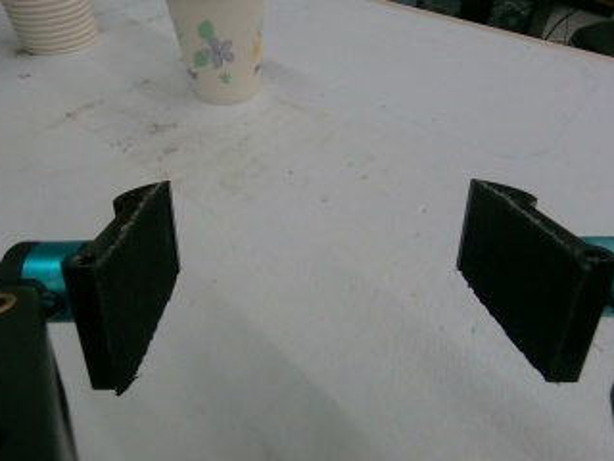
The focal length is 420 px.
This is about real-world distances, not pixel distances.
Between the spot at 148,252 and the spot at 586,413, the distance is 6.6 in.
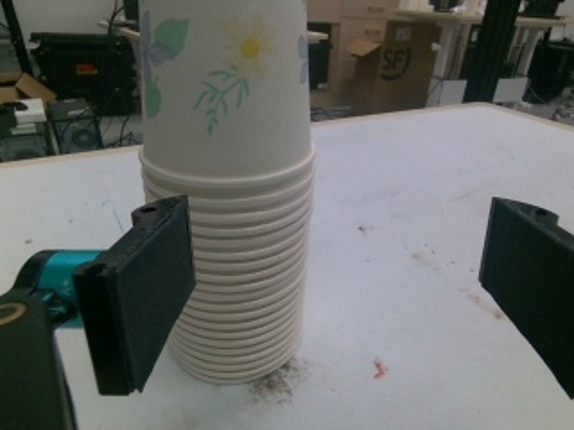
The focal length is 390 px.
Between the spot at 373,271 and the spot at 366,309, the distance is 1.5 in.
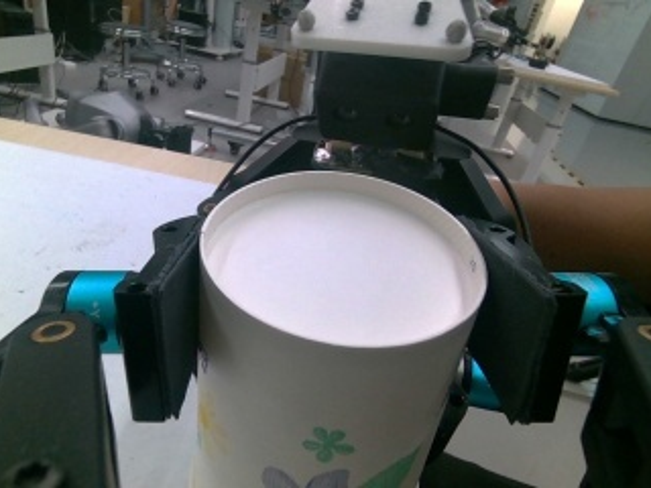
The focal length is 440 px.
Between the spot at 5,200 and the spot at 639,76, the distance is 227.4 in.
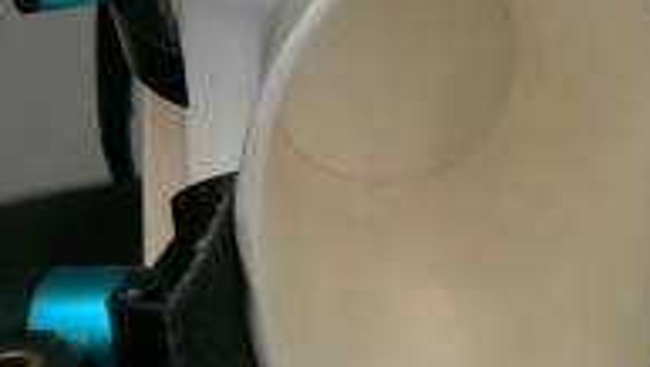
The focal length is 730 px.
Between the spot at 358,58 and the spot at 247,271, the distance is 2.6 in.
